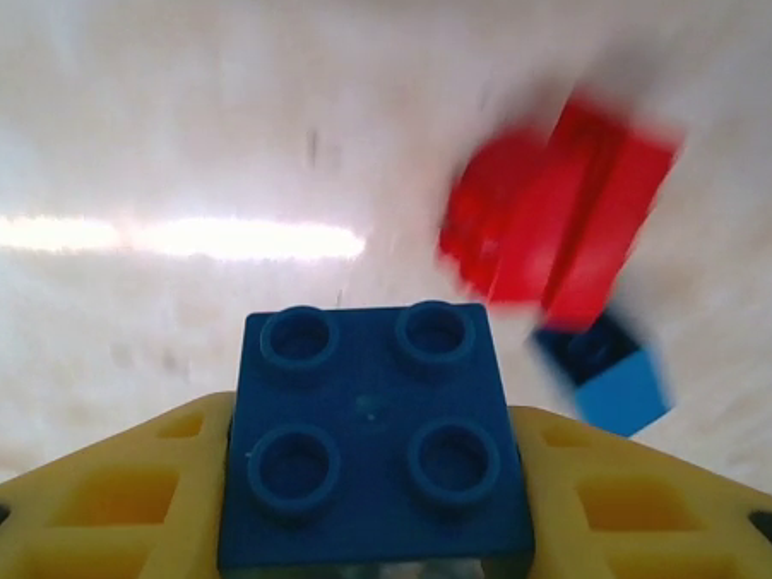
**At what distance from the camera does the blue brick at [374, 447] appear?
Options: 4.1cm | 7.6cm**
7.6cm

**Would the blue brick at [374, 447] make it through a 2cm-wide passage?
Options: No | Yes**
No

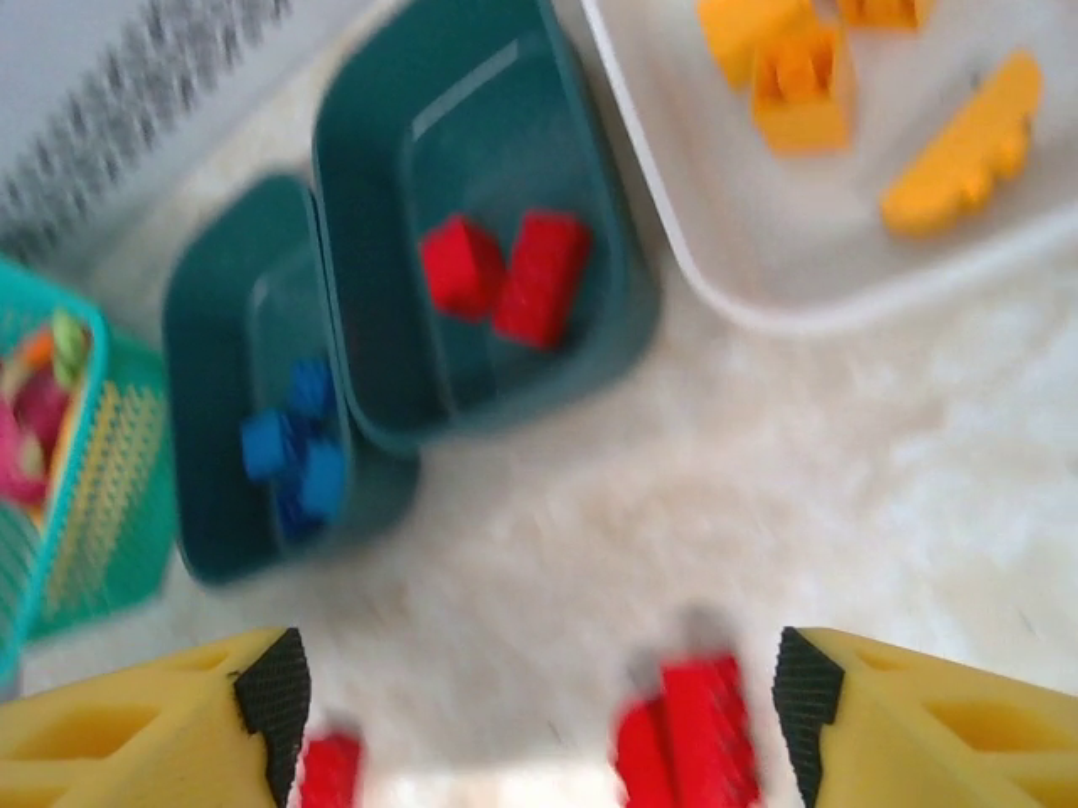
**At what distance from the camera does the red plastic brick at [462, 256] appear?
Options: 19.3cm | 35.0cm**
35.0cm

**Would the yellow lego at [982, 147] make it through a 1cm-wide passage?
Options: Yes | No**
No

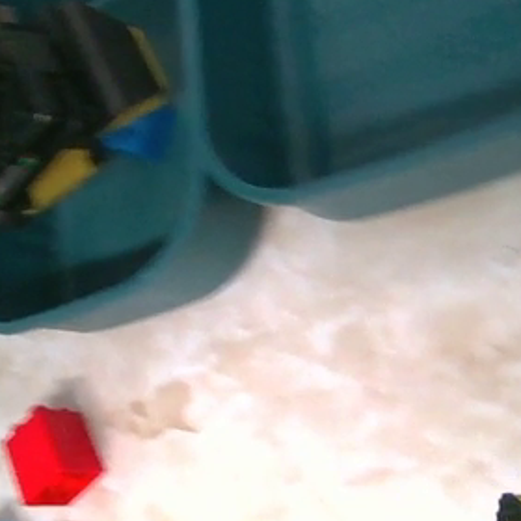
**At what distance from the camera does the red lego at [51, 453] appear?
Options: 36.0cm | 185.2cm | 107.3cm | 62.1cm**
36.0cm

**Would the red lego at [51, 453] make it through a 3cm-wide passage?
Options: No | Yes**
No

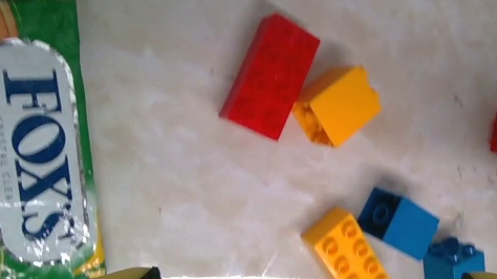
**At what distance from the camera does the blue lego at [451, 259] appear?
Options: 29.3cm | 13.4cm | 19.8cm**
29.3cm

